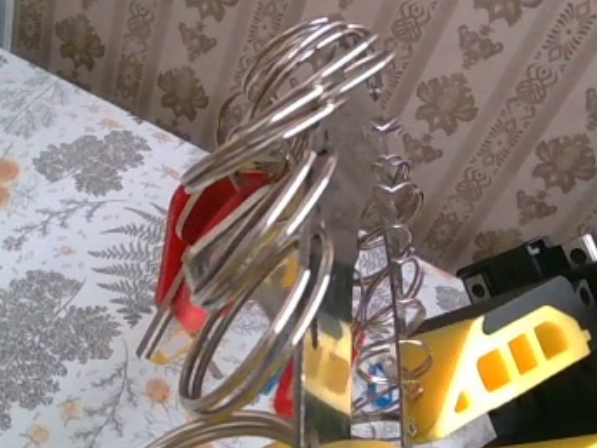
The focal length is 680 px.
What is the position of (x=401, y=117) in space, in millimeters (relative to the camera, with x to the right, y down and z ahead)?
(114, -117, 740)

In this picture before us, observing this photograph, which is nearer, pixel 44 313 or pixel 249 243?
pixel 249 243

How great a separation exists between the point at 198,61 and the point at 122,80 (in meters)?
0.114

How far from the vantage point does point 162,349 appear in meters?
0.562

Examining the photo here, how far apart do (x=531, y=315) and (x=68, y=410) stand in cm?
39.3

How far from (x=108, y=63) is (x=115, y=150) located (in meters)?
0.156

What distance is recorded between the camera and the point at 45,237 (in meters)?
0.613

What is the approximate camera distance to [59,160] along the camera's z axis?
0.693 metres

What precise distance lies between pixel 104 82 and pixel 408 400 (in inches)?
29.14

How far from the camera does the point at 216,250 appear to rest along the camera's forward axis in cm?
8.0

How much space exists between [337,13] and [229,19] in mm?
124

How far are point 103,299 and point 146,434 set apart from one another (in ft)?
0.436

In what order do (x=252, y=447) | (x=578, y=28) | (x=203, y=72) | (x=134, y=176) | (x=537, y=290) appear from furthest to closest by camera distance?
(x=203, y=72), (x=134, y=176), (x=578, y=28), (x=252, y=447), (x=537, y=290)

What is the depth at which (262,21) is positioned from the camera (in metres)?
0.734

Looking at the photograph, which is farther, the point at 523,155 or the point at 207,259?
the point at 523,155

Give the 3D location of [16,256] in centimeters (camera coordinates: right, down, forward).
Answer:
(-24.2, 2.8, 58.6)

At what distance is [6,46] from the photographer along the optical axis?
0.854 m

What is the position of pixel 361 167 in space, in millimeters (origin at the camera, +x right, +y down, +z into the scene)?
(9, -8, 99)

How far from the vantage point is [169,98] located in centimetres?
82.9

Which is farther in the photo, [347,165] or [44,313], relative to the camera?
[44,313]

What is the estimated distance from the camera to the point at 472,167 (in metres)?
0.745

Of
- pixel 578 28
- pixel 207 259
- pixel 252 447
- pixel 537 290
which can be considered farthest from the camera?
pixel 578 28

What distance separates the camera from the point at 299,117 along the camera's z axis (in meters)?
0.087
